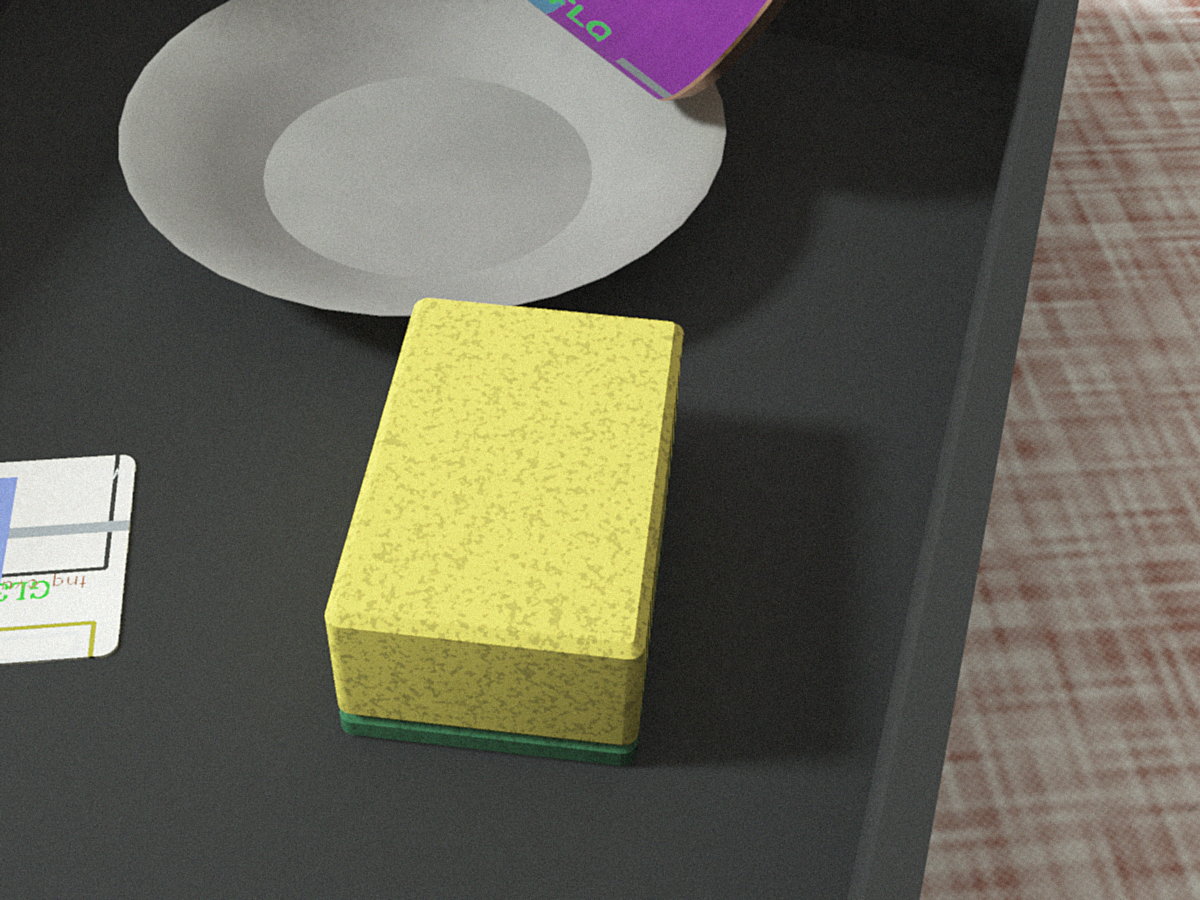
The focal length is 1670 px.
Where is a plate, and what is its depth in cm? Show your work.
Pixel: (408, 152)
Edge pixels: (119, 158), (721, 158)
Size in pixels = 721 - 119 = 602 px
Real size ≈ 14.6 cm
Depth = focal length × real size / size in pixels = 1670 × 14.6 / 602 = 40.5 cm
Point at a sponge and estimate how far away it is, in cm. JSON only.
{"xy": [510, 534], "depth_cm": 30.6}
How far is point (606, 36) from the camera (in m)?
0.398
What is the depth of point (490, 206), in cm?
42.3
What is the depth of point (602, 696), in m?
0.299
